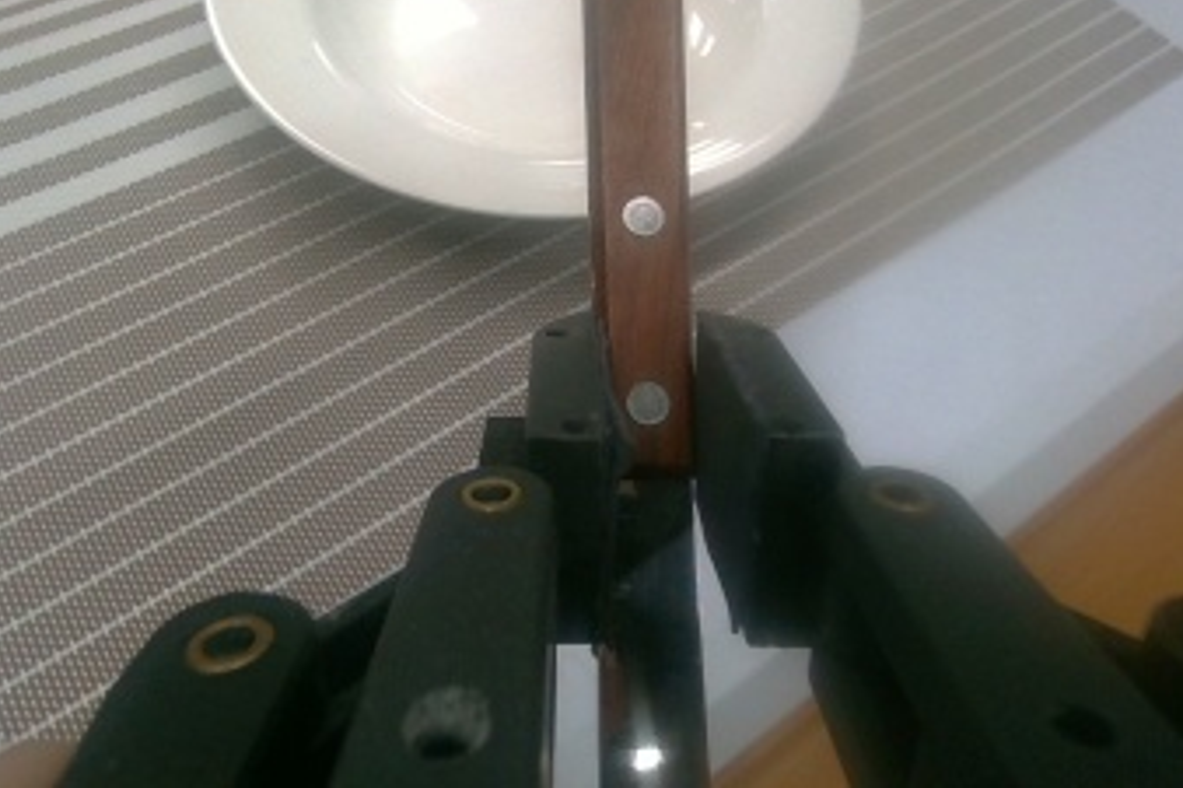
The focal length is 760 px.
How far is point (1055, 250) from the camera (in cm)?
25.8
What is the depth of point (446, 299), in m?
0.232
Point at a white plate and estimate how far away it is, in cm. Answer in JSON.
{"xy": [404, 47], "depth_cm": 26.5}
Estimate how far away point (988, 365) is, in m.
0.237
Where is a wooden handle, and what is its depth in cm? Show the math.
Pixel: (649, 169)
Edge pixels: (593, 213), (684, 210)
Span in the image = √((684 − 593)² + (213 − 210)²) = 91 px
True span ≈ 1.2 cm
Distance = focal length × true span ÷ span in the image = 760 × 1.2 ÷ 91 = 10.0 cm
